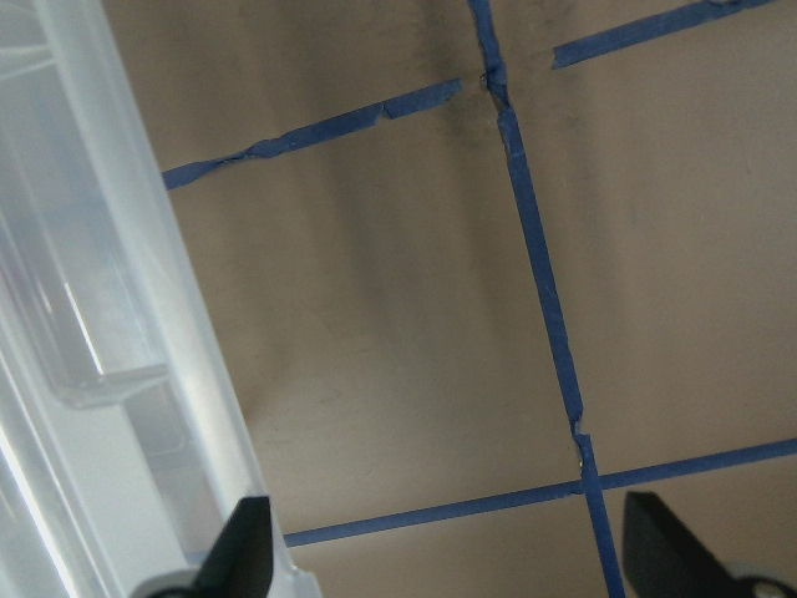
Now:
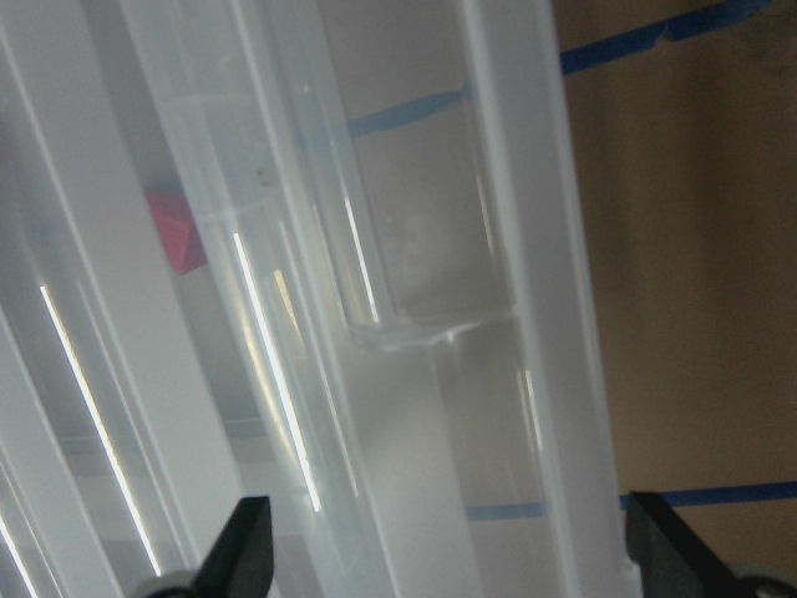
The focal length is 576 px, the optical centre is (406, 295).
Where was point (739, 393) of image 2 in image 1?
[483, 414]
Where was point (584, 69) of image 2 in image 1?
[322, 142]
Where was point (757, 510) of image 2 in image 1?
[514, 515]
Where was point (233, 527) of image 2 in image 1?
on the gripper
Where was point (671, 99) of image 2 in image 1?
[395, 167]
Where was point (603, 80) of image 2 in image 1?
[338, 152]
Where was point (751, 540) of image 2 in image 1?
[513, 542]
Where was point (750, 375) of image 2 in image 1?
[490, 398]
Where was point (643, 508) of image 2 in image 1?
on the gripper
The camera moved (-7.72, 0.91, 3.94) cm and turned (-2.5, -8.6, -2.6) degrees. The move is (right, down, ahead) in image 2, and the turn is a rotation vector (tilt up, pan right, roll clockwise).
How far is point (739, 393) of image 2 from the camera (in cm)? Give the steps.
Match in image 1: (483, 414)
Lens distortion: small
With the camera's turn undone = (483, 414) rotated by (2.5, 8.6, 2.6) degrees = (567, 397)
Disparity in x = 567 - 739 = -172 px
Pixels from centre = 567 - 406 = 161 px
Depth = (focal length · move right - pixels from centre · move ahead) / disparity = (576 · (-7.72) - 161 · 3.94) / (-172) = (-4446.72 - 634.34) / (-172) = -5081.06 / (-172) = 29.5 cm
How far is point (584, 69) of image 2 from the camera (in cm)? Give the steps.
Match in image 1: (322, 142)
Lens distortion: small
With the camera's turn undone = (322, 142) rotated by (2.5, 8.6, 2.6) degrees = (416, 115)
Disparity in x = 416 - 584 = -168 px
Pixels from centre = 416 - 406 = 10 px
Depth = (focal length · move right - pixels from centre · move ahead) / disparity = (576 · (-7.72) - 10 · 3.94) / (-168) = (-4446.72 - 39.4) / (-168) = -4486.12 / (-168) = 26.7 cm
